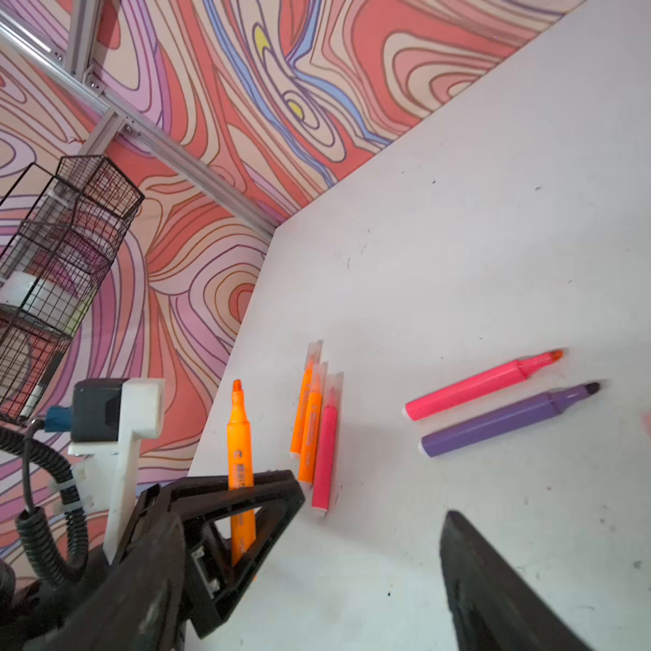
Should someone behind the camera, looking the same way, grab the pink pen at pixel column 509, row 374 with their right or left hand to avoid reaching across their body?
right

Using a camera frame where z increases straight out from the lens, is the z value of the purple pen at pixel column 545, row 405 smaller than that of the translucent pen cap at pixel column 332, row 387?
yes

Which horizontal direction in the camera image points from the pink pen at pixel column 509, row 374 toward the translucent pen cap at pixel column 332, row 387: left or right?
left

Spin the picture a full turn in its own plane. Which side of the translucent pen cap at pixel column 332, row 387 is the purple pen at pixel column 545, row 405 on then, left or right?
right

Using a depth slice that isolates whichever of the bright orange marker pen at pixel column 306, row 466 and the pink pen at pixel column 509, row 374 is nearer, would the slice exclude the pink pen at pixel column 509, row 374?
no

